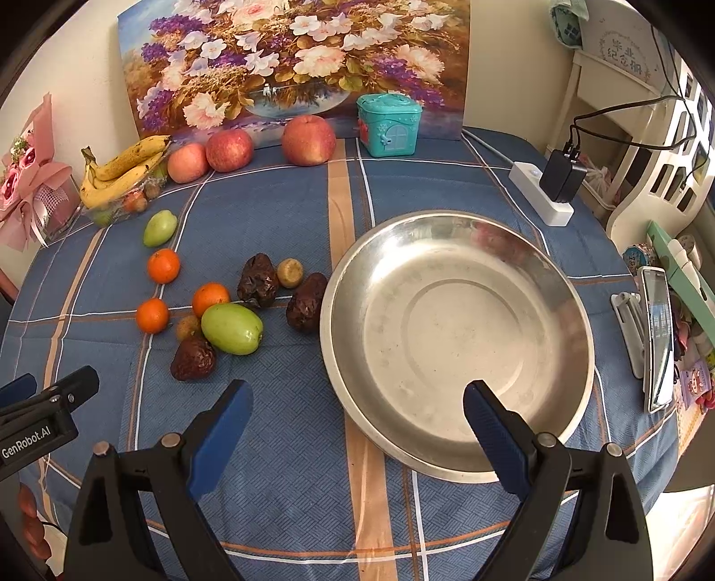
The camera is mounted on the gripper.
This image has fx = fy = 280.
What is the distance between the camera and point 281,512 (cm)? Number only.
14.9

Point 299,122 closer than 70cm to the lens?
Yes

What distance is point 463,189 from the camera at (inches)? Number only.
12.4

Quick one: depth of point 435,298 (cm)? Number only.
23.8

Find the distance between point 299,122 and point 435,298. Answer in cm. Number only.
29.2

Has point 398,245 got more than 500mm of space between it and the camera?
No

